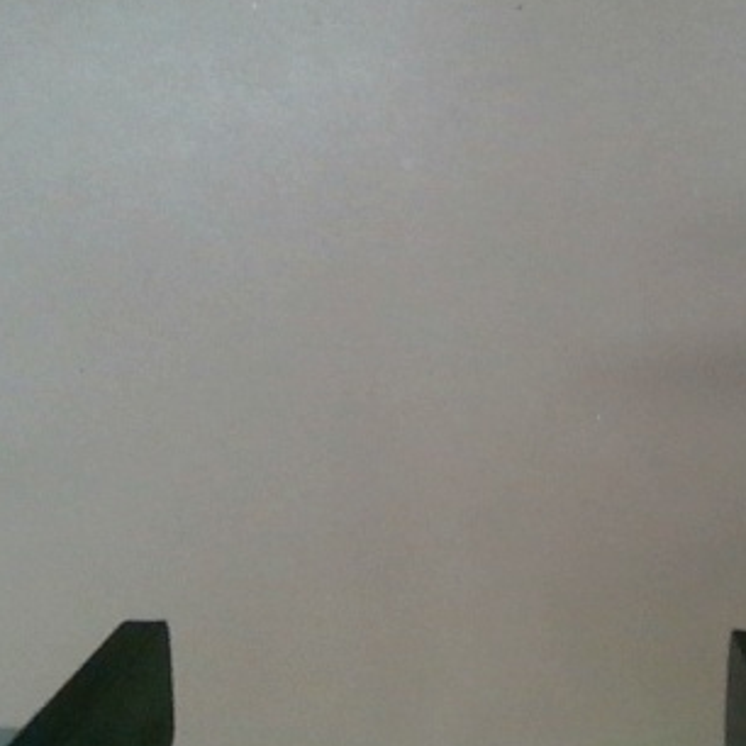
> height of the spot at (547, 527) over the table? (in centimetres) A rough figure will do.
0 cm
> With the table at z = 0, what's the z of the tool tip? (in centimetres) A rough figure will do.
47 cm
